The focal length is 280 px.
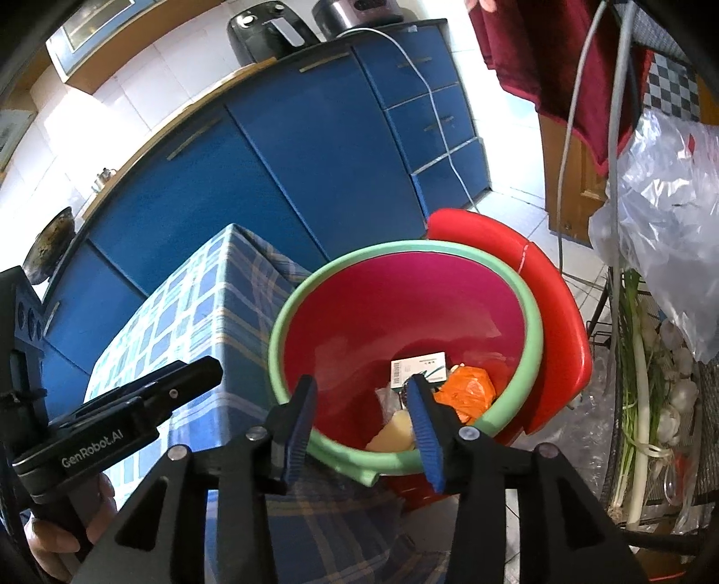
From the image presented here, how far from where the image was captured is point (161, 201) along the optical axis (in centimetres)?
48.6

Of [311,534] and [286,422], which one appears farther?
[311,534]

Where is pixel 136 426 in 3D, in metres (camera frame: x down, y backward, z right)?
(0.045, -0.074, -0.088)

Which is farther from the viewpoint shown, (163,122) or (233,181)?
(163,122)

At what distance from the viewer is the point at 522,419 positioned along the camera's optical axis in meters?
0.255

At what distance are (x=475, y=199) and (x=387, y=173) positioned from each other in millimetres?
471

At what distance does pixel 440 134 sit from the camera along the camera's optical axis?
0.775 m

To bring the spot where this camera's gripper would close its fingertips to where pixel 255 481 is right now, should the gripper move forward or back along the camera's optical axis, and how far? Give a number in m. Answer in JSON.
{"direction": "back", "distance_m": 0.072}

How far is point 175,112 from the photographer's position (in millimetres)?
664

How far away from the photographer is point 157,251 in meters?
0.538

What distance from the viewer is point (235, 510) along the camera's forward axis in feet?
0.152

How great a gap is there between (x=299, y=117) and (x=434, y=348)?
62.2 centimetres

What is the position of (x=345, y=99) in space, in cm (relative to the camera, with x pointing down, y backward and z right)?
(-56.7, -57.7, -4.1)

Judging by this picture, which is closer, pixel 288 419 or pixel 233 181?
pixel 288 419

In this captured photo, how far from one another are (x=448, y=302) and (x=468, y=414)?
0.479 ft

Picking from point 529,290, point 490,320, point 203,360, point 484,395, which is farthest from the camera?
point 484,395

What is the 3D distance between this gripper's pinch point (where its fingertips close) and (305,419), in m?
0.042

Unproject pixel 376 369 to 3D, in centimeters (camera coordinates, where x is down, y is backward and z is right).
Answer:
(9.1, -42.8, 2.5)

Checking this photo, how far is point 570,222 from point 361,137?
713 millimetres

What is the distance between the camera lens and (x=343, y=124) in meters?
0.619

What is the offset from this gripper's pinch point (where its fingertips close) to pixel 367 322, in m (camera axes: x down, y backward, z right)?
(-0.022, -0.240, 0.008)

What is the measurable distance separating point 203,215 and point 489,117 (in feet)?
3.277

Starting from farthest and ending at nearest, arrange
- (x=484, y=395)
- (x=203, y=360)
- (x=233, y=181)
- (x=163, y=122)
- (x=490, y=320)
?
(x=163, y=122) > (x=233, y=181) > (x=484, y=395) > (x=490, y=320) > (x=203, y=360)

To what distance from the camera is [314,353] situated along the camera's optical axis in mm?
305

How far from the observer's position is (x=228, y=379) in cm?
20.1

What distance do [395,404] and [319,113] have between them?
693mm

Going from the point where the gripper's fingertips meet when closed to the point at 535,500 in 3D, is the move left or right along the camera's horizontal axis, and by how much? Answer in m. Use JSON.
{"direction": "right", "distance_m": 0.046}
